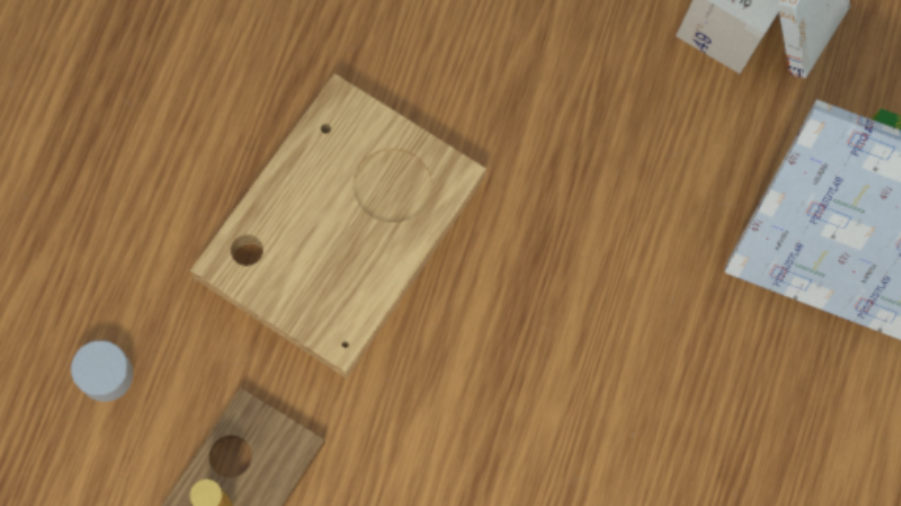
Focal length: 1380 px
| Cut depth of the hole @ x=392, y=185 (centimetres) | 0.4 cm |
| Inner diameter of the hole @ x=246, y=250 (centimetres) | 2.0 cm |
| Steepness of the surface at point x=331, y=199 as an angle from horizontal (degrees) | 0 degrees |
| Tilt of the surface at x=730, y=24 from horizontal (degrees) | 89 degrees |
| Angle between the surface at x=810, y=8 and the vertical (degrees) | 25 degrees |
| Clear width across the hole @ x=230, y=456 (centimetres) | 2.5 cm |
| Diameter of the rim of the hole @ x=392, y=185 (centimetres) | 4.8 cm |
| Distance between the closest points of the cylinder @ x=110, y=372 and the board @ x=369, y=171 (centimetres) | 6.2 cm |
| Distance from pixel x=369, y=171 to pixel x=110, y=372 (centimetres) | 19.7 cm |
